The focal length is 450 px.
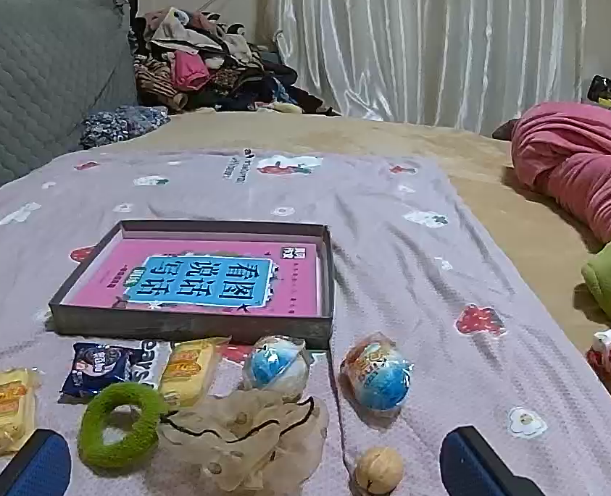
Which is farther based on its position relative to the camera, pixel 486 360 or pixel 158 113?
pixel 158 113

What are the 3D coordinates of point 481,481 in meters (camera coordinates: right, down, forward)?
(0.042, 0.052, 0.086)

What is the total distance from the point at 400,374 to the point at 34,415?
0.995ft

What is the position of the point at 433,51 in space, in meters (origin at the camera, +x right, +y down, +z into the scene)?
(0.830, -1.258, 2.561)

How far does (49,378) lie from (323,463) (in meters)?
0.26

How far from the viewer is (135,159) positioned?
1008 millimetres

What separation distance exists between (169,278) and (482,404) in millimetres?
383

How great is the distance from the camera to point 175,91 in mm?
1822

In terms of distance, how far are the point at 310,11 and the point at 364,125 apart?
1297mm

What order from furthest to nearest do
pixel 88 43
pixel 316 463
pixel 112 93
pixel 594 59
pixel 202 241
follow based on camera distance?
1. pixel 594 59
2. pixel 112 93
3. pixel 88 43
4. pixel 202 241
5. pixel 316 463

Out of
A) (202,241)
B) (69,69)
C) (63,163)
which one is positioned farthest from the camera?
(69,69)

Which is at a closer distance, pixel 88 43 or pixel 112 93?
pixel 88 43

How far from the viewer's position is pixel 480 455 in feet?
0.30

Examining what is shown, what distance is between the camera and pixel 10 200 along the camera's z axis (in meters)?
0.75

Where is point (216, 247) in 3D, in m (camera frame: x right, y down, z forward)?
(-0.123, -0.002, 0.611)

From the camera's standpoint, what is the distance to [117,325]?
0.42 metres

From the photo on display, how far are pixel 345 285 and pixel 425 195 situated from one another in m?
0.39

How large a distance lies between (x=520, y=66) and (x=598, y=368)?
2.84m

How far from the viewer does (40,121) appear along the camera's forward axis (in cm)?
110.7

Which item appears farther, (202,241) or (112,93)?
(112,93)

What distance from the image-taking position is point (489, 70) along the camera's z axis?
2.61 meters

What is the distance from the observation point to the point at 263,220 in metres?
0.68

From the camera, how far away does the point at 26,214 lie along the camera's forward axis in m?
0.70
